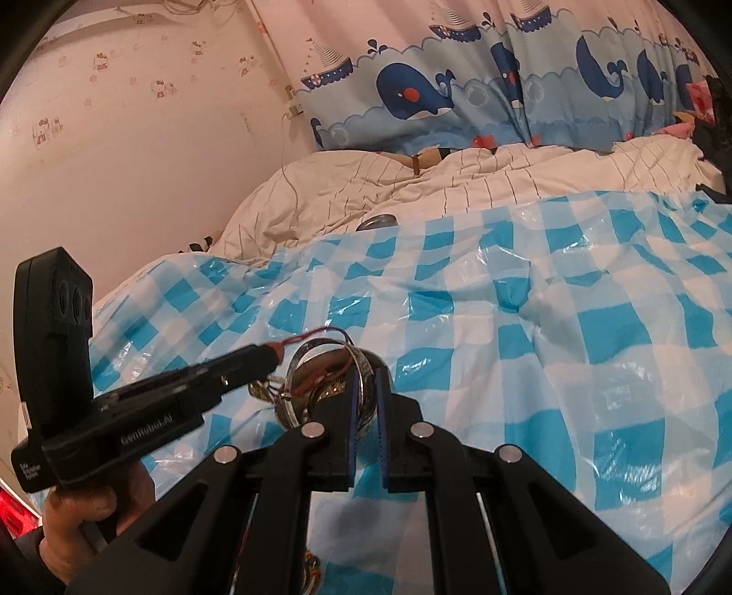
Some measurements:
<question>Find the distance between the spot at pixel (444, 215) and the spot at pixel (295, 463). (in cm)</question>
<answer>That's roughly 58.5 cm.</answer>
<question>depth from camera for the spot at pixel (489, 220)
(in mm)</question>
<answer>Close to 466 mm.</answer>
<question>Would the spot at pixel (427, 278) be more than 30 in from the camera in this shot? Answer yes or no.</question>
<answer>no</answer>
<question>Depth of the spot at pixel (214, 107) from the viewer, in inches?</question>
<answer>Maybe 33.7 in.</answer>
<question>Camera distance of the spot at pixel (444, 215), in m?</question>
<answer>The depth is 0.567 m.</answer>
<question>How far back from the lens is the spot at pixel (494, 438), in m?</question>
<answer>0.157 m.</answer>
